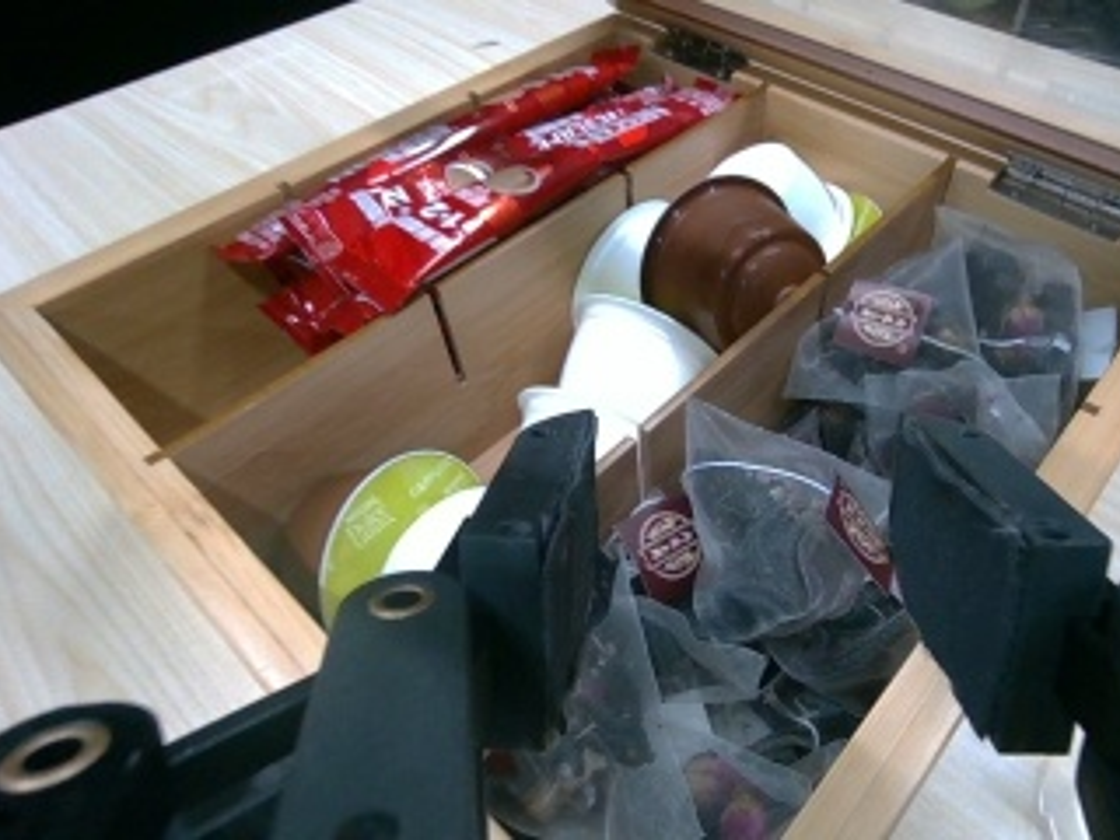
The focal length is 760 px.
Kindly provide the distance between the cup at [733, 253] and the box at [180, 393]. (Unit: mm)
166 millimetres

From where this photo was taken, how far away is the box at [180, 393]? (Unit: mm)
222 millimetres

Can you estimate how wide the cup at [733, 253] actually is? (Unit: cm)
4.2 centimetres

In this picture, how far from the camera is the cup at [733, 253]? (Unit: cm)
19.5 centimetres

